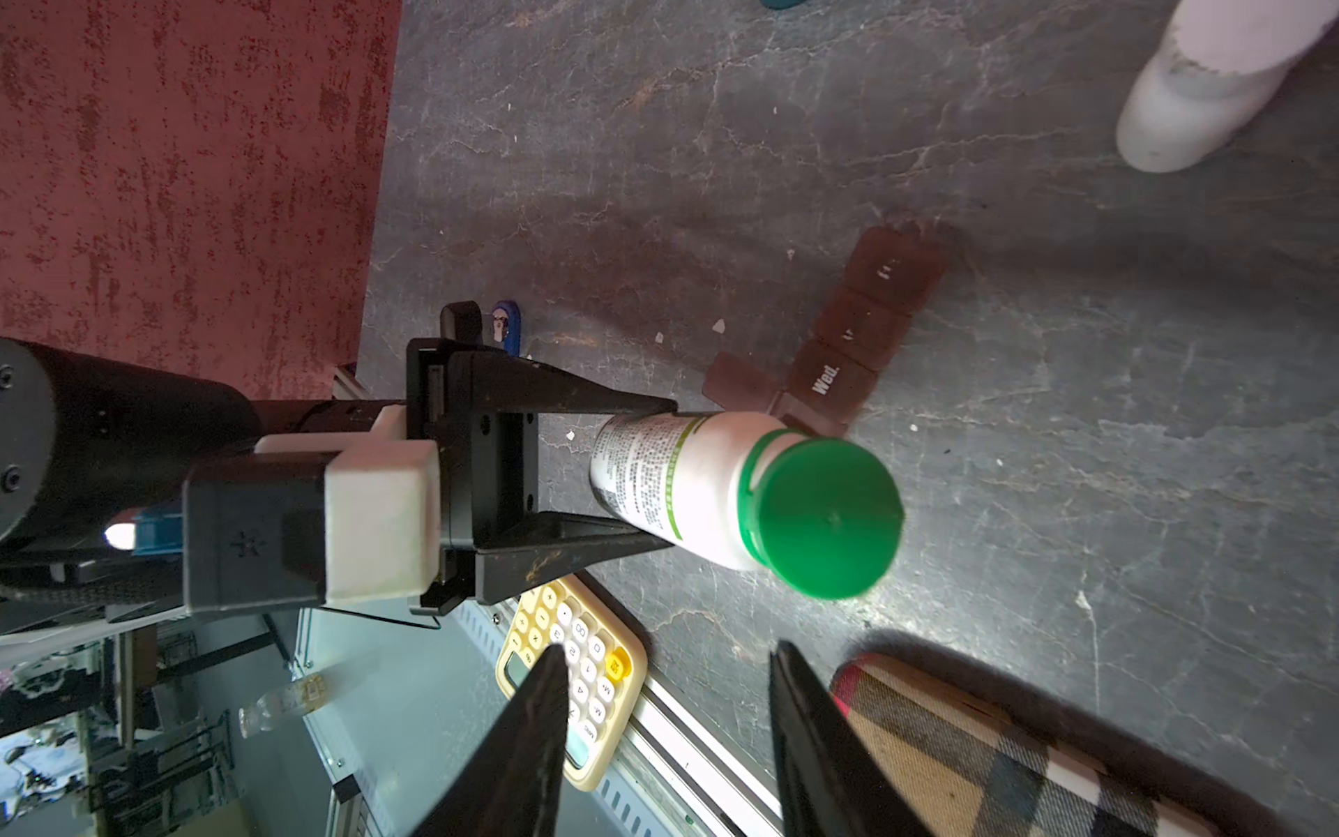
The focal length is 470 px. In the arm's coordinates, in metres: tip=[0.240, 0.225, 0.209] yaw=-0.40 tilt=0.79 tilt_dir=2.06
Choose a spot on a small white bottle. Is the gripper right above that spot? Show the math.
Small white bottle: at (760, 495)
Spot straight below the gripper: (883, 507)
Error right in the image ~ 0.006 m (measured parallel to the ground, though from here the point appears left of the landing spot)
Error up in the image ~ 0.030 m
Image right, in the arm's axes = (cos(yaw), sin(yaw)) = (cos(-0.40), sin(-0.40)) = (0.921, -0.389)
Image up, in the arm's axes = (-sin(yaw), cos(yaw)) = (0.389, 0.921)
Move = error right * image right + error up * image up = 0.006 * (0.921, -0.389) + 0.030 * (0.389, 0.921) = (0.017, 0.025) m
Goal = tip + move = (0.240, 0.225) + (0.017, 0.025) = (0.257, 0.250) m
Length of the move = sqrt(0.017**2 + 0.025**2) = 0.030 m
Lined up (within 0.02 m)? 0.030 >= 0.02, so no
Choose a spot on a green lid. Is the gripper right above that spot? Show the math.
Green lid: at (820, 515)
Spot straight below the gripper: (883, 507)
Error right in the image ~ 0.020 m (measured parallel to the ground, though from here the point appears left of the landing spot)
Error up in the image ~ 0.027 m
Image right, in the arm's axes = (cos(yaw), sin(yaw)) = (cos(-0.40), sin(-0.40)) = (0.921, -0.389)
Image up, in the arm's axes = (-sin(yaw), cos(yaw)) = (0.389, 0.921)
Move = error right * image right + error up * image up = 0.020 * (0.921, -0.389) + 0.027 * (0.389, 0.921) = (0.029, 0.017) m
Goal = tip + move = (0.240, 0.225) + (0.029, 0.017) = (0.269, 0.242) m
Length of the move = sqrt(0.029**2 + 0.017**2) = 0.034 m
Lined up (within 0.02 m)? 0.034 >= 0.02, so no
